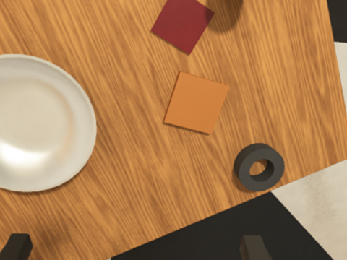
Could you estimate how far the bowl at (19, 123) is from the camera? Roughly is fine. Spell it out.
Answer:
thirty-four centimetres
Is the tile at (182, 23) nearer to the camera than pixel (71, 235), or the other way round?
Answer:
the tile at (182, 23)
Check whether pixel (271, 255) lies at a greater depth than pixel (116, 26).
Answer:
yes
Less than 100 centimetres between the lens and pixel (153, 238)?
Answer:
yes
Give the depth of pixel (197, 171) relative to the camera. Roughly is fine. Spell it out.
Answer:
forty centimetres
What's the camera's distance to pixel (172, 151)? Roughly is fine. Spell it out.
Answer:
thirty-nine centimetres
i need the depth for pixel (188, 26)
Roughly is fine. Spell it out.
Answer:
thirty-four centimetres
